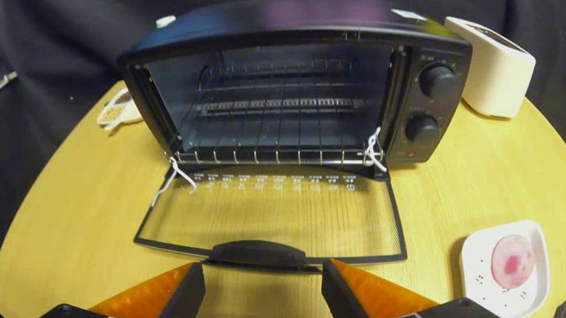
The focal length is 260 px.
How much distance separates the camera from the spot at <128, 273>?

9.1 inches.

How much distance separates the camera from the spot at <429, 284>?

7.9 inches.

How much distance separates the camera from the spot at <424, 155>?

10.5 inches.

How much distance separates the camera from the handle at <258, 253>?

9.3 inches.

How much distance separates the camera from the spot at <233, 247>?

9.6 inches.

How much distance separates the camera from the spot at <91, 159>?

14.4 inches.

